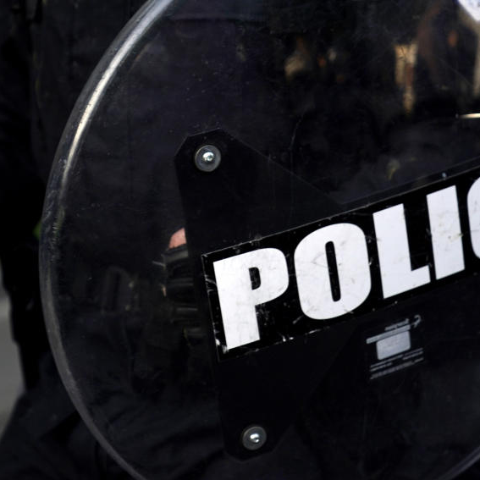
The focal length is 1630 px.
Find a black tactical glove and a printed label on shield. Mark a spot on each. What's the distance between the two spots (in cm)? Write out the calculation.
Black tactical glove: pixel (181, 293), depth ≈ 165.4 cm
Printed label on shield: pixel (392, 250), depth ≈ 169.7 cm
Difference in the image plane ≈ 22.2 cm
Depth difference = 169.7 - 165.4 = 4.3 cm
Total distance = √(difference in the image plane² + depth difference²) = √(22.2² + 4.3²) = 22.6 cm
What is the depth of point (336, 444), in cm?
173.8
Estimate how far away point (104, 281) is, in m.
1.650
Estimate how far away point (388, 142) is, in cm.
169.8
